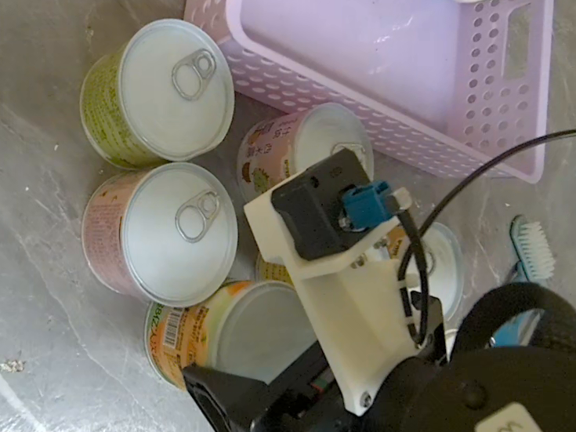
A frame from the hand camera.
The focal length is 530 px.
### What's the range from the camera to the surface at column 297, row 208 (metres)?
0.216 metres.

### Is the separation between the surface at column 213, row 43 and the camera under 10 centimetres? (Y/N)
N.

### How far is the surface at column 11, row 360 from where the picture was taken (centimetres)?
27.8 centimetres.

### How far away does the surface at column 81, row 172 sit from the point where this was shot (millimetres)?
308 millimetres.

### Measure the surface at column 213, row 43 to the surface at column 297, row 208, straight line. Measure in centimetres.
13.5 centimetres.

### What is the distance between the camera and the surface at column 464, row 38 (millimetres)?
578 millimetres.

